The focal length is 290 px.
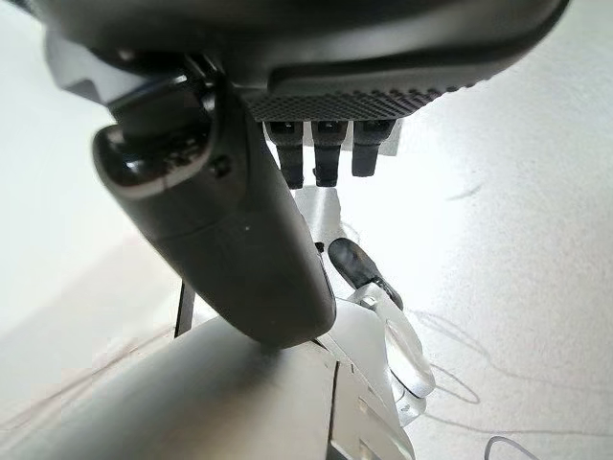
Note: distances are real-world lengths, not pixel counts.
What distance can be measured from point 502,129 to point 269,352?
0.73 m

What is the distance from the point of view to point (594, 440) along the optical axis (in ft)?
1.89

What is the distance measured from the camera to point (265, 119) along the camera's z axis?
0.286ft

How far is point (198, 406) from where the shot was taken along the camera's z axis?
0.217 ft

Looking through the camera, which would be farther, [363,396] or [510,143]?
[510,143]

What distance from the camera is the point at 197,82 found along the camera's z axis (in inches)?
1.80

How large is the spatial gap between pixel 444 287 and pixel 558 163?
0.34 m

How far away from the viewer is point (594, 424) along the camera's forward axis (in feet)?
1.89

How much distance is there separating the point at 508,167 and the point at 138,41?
74.1 cm

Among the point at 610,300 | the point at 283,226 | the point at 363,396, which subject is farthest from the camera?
the point at 610,300

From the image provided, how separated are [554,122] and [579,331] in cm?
43.1

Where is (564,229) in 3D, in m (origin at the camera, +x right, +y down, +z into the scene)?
(0.532, -0.018, 0.592)

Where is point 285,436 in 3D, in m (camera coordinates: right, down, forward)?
(-0.005, 0.047, 0.069)

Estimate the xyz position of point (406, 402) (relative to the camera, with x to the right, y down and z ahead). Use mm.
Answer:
(104, 168, 297)

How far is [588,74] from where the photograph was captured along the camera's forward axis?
581 mm

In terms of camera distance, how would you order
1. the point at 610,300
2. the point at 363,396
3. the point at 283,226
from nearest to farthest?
the point at 283,226 < the point at 363,396 < the point at 610,300

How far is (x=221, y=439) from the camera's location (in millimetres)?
60

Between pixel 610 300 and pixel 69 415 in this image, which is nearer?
pixel 69 415

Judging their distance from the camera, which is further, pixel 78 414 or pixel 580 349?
pixel 580 349

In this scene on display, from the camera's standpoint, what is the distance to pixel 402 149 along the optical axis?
2.129 ft

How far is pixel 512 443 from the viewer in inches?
24.04

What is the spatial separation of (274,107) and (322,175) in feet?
0.35

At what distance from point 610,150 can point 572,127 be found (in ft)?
0.28
